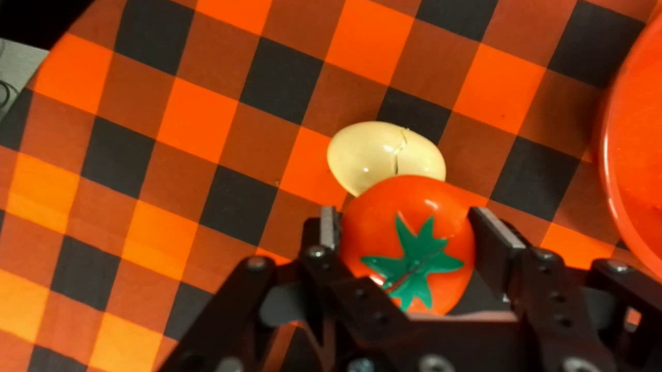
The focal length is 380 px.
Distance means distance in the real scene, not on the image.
Prompt: Say how far the spot at pixel <359, 262> is from the spot at pixel <337, 243>.
Response: 1.5cm.

Prompt: Say how far the spot at pixel <419, 35> is from the spot at pixel <496, 136>.
Response: 7.3cm.

Prompt: Say how far the spot at pixel <72, 292> is from the spot at pixel <292, 199>.
Response: 16.0cm.

